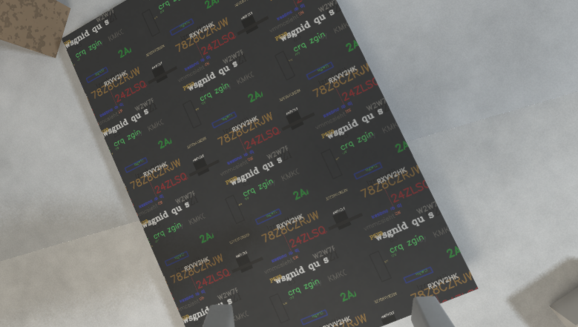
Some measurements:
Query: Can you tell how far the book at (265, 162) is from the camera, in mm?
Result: 226 millimetres
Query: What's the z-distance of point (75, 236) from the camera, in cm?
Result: 27 centimetres
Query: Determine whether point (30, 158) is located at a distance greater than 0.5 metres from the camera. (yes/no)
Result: No
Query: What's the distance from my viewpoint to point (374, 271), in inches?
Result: 8 inches
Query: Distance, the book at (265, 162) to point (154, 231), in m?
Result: 0.08 metres
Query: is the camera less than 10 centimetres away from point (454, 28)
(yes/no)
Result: No
